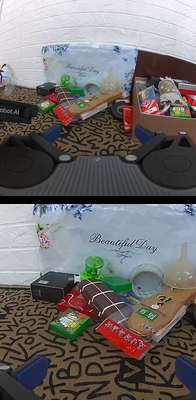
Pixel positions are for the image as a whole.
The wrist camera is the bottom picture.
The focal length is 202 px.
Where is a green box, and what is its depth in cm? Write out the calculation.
Location: (70, 324)
Opposite edges: (59, 335), (81, 313)
Size in the image = √((81 - 59)² + (335 - 313)²) = 31 px
True size ≈ 6.6 cm
Distance from the camera = focal length · true size / size in the image = 202 · 6.6 / 31 = 43.0 cm
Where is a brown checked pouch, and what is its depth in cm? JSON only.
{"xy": [101, 298], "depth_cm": 41.8}
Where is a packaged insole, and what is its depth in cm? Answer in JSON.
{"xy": [161, 311], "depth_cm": 38.4}
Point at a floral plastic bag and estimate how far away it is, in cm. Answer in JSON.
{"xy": [127, 238], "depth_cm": 47.5}
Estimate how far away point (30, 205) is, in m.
0.47
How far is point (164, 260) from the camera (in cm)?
49.3
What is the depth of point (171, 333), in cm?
40.5
